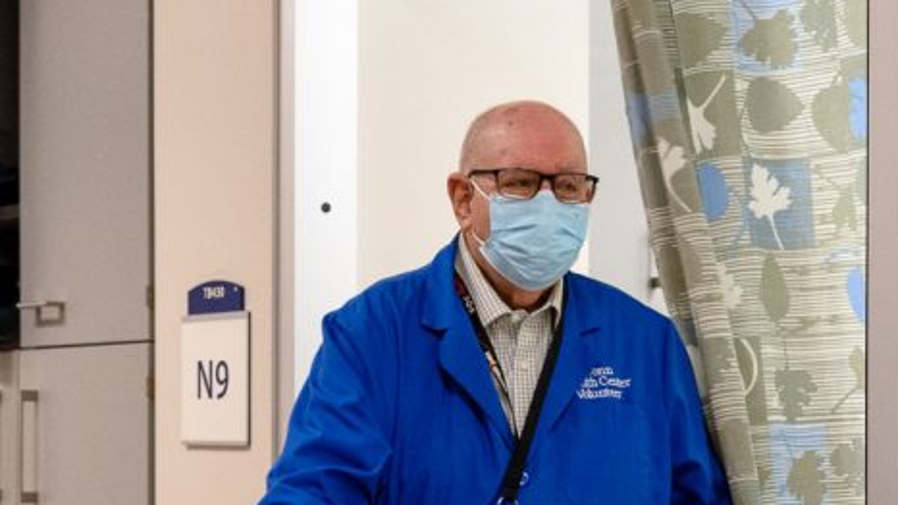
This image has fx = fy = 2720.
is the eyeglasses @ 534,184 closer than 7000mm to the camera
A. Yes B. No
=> A. Yes
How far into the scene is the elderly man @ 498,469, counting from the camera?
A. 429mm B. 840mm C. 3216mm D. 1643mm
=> C. 3216mm
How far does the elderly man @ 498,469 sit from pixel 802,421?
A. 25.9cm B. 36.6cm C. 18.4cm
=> B. 36.6cm
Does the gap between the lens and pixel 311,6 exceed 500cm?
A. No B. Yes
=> A. No
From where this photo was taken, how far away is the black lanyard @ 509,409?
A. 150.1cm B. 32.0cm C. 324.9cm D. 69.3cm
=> C. 324.9cm
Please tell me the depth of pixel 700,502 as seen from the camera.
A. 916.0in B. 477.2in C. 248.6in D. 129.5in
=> D. 129.5in
